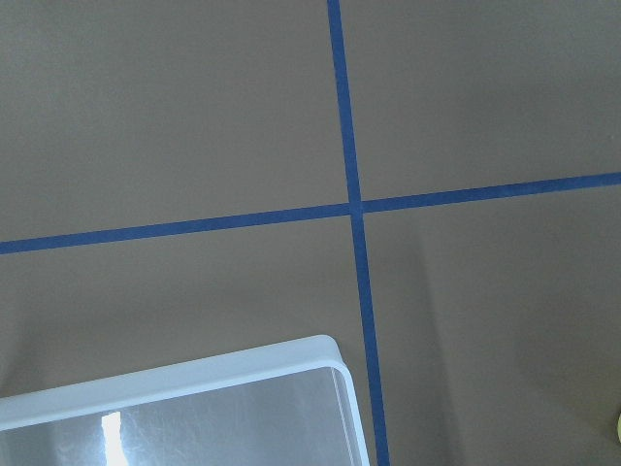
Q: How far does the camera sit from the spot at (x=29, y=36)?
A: approx. 37.3 centimeters
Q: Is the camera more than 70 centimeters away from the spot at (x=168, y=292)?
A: no
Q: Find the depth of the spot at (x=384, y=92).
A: approx. 36.3 centimeters
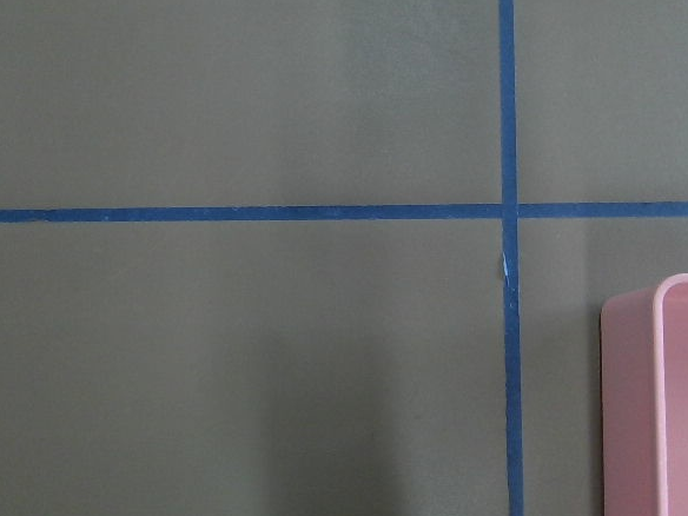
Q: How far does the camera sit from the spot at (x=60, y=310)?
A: approx. 40.3 centimeters
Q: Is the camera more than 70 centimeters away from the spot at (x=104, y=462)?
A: no
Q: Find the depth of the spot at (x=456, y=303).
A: approx. 36.9 centimeters
